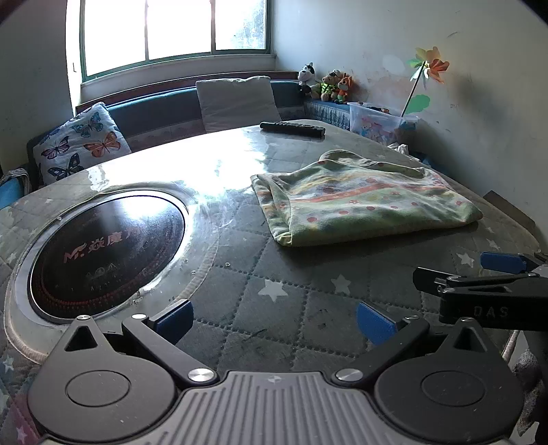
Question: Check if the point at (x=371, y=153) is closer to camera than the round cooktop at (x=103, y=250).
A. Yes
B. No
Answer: B

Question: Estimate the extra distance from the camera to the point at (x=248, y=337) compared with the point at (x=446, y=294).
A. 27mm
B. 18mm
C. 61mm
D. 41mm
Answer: C

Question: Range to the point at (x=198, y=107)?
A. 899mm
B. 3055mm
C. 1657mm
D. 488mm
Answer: C

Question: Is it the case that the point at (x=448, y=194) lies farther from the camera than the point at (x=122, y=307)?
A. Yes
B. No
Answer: A

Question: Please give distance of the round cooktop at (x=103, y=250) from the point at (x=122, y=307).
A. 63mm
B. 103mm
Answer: B

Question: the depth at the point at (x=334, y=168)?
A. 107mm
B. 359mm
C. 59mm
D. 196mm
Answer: B

